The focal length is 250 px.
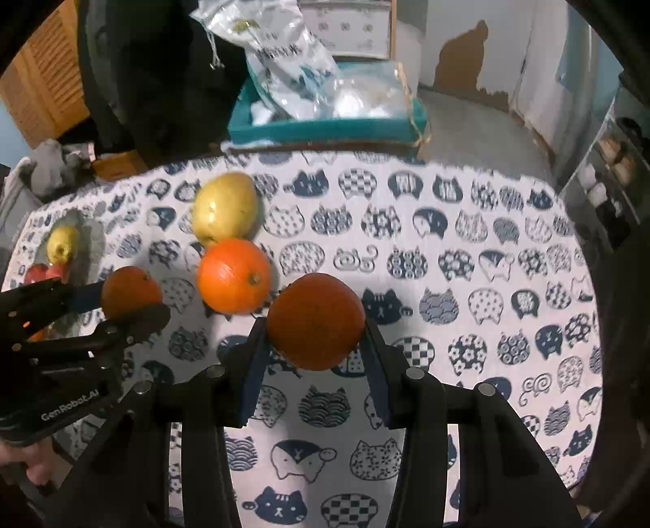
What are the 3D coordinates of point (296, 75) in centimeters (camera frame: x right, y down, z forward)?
(-3.2, -34.0, 36.4)

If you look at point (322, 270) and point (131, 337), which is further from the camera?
point (322, 270)

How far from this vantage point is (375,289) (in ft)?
0.72

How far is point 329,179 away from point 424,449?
258mm

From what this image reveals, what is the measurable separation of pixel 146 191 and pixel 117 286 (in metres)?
0.21

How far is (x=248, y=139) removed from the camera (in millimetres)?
390

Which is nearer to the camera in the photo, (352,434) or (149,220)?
(352,434)

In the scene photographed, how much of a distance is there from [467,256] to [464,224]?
0.04 meters

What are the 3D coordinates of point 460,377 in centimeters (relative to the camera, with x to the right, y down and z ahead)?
(12.6, 9.9, 17.3)

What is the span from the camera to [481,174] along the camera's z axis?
245mm

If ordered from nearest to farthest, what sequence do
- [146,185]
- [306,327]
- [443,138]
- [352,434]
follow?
1. [306,327]
2. [352,434]
3. [146,185]
4. [443,138]

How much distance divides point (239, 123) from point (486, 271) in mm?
461

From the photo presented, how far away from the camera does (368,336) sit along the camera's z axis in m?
0.10

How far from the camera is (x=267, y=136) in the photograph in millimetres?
385

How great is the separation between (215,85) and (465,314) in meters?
0.62

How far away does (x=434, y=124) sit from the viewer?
96.1 centimetres

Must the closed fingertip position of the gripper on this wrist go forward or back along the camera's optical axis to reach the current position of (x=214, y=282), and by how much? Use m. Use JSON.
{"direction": "forward", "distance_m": 0.046}

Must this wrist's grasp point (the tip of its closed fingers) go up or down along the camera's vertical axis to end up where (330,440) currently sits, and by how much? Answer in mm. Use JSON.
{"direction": "down", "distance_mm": 101}

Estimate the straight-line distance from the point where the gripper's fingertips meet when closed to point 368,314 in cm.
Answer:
9.5

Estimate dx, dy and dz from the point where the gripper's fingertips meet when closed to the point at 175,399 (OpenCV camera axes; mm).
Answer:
(-47, 9, -64)

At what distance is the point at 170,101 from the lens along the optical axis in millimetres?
433

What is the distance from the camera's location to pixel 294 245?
0.802 feet

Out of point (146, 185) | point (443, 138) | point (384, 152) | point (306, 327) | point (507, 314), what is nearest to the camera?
point (306, 327)

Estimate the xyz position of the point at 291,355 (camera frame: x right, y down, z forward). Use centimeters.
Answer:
(-1.0, 4.0, 10.4)

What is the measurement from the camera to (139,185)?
27.9cm

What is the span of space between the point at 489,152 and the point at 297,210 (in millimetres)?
1111

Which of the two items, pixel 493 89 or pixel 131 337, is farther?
pixel 493 89
